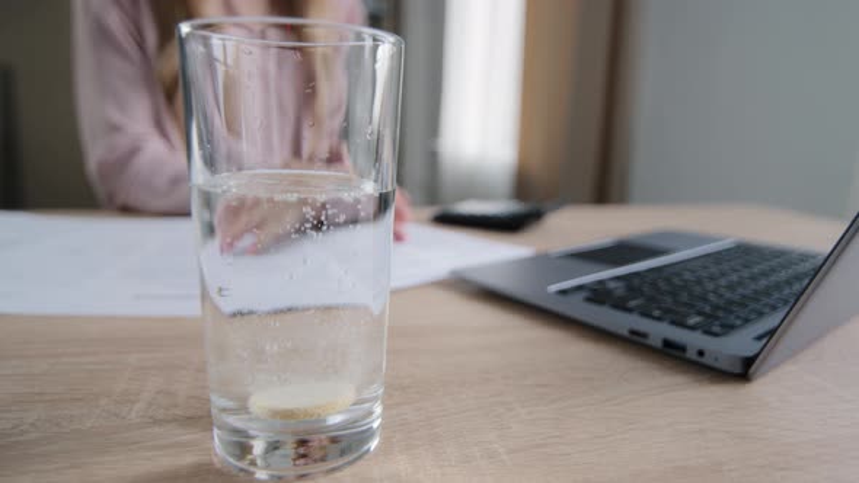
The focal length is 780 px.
(1) To pick up the tall clear glass located at (293,232), how wide is it across (cm)? Number only.
Solution: 6.2
(2) Quick question, how long is the tall clear glass located at (293,232) (cm)? Number only.
Solution: 14.7
(3) Can you tell how far the tall clear glass located at (293,232) is from the camera (cm)? Number only.
Solution: 24.9
